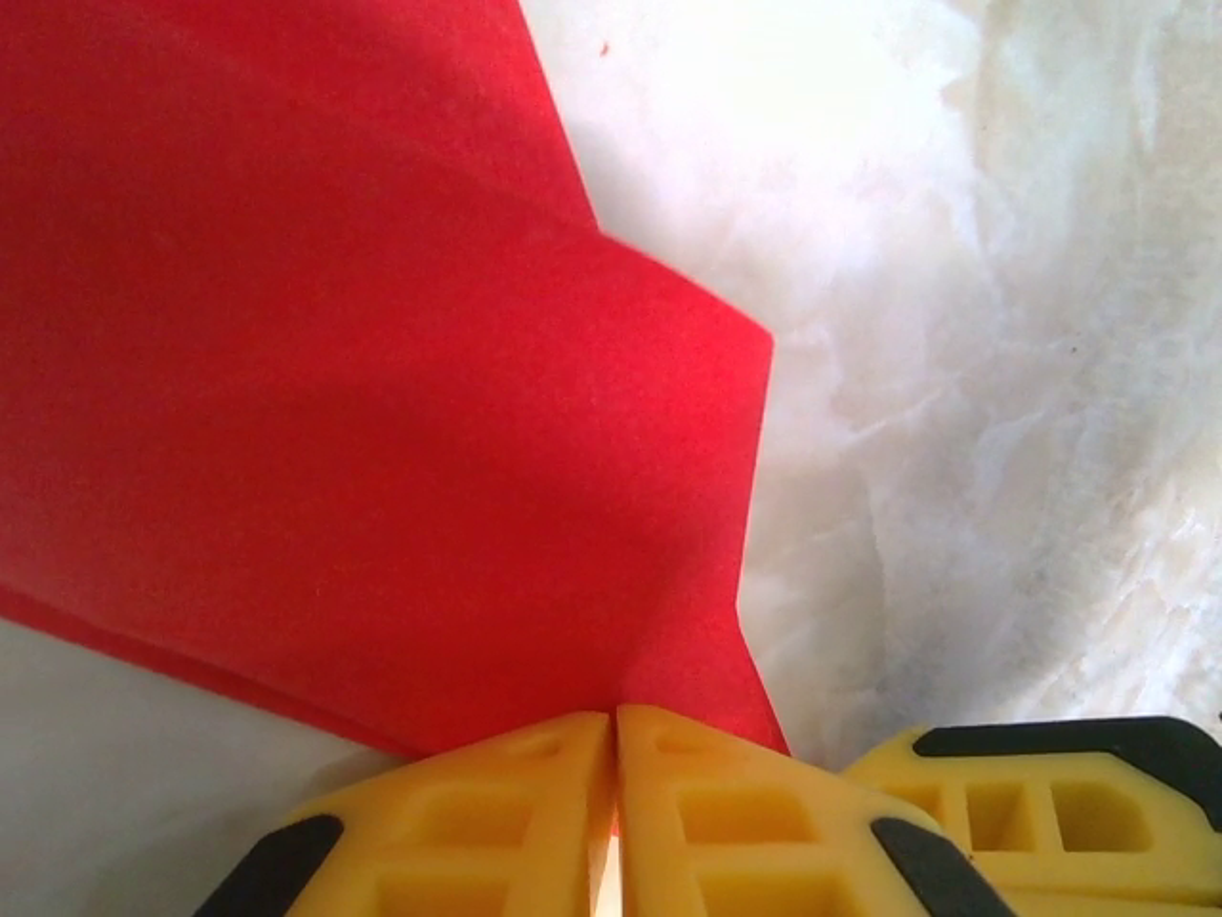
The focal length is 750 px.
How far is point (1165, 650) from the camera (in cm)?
21.6
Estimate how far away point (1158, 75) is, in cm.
12.5
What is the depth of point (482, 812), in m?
0.071
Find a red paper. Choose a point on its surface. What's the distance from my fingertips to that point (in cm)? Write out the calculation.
Where the fingertips would meet: at (605, 739), depth ≈ 9.4 cm
Red paper: at (379, 457), depth ≈ 6.5 cm
Forward = object depth - fingertip depth = 6.5 - 9.4 = -2.9 cm
Right of the fingertips ≈ -2.0 cm
Down from the fingertips ≈ -3.5 cm
Straight-line distance = √(forward² + right² + down²) = √((-2.9)² + (-2.0)² + (-3.5)²) = 5.0 cm
